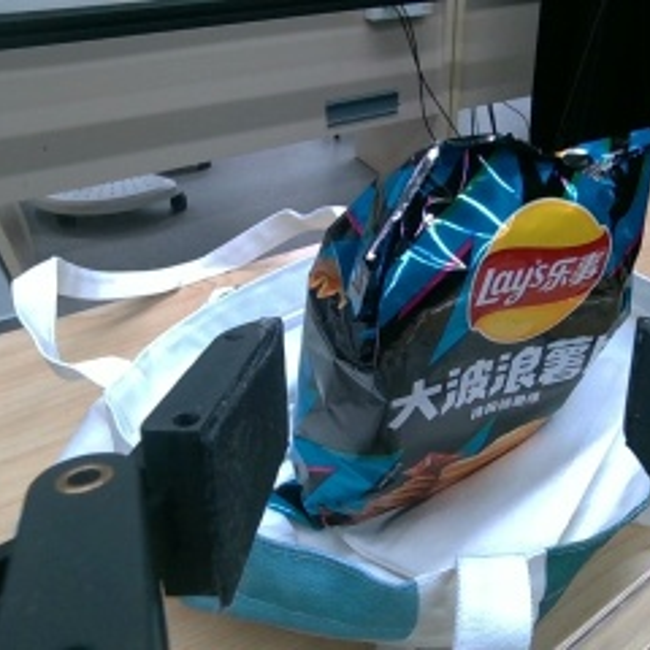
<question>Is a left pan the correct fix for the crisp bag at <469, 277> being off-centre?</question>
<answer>no</answer>
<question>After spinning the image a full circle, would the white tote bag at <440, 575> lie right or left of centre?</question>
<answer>right</answer>
